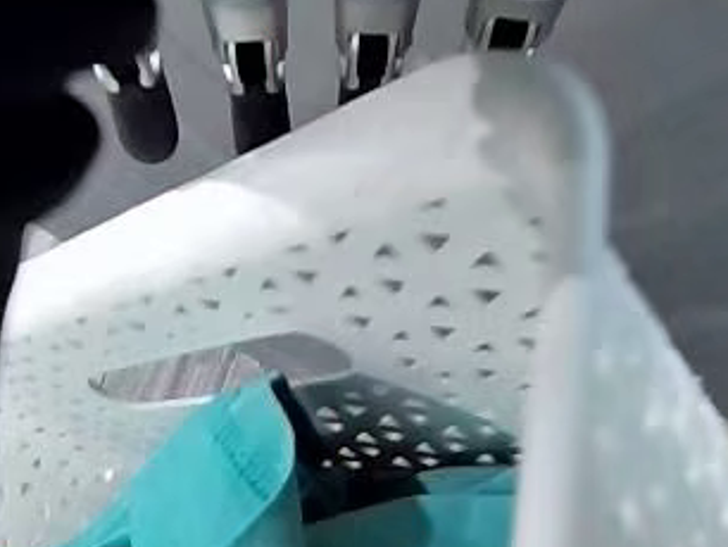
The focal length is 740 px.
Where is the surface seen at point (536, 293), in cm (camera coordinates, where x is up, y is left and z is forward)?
(-0.4, -3.2, 13.7)

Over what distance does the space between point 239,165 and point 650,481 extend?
103mm

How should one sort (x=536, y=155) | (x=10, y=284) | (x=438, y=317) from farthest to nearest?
1. (x=438, y=317)
2. (x=536, y=155)
3. (x=10, y=284)

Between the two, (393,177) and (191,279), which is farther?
(191,279)

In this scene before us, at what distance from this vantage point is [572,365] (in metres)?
0.095

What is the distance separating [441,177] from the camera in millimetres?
128

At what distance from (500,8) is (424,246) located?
0.043 metres

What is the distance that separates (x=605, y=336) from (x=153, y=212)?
11.8 centimetres

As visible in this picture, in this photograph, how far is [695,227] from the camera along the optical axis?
1.065 ft

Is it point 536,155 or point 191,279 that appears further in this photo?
point 191,279

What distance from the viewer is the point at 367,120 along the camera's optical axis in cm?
13.8

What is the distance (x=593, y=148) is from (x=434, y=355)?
0.068m

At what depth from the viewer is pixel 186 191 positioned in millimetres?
173

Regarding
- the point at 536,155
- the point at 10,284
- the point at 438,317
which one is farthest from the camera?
the point at 438,317

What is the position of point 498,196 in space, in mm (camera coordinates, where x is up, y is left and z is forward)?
(13, -22, 124)

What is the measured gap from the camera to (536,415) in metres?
0.094

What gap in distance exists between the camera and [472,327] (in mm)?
155

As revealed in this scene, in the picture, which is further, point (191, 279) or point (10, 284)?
point (191, 279)

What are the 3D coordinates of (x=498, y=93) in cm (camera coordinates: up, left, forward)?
(2.9, -2.2, 12.2)

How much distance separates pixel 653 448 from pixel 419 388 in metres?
0.084

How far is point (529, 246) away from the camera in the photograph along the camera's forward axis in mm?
128

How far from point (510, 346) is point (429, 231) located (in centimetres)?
3.5

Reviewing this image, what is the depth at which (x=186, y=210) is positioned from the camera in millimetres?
171
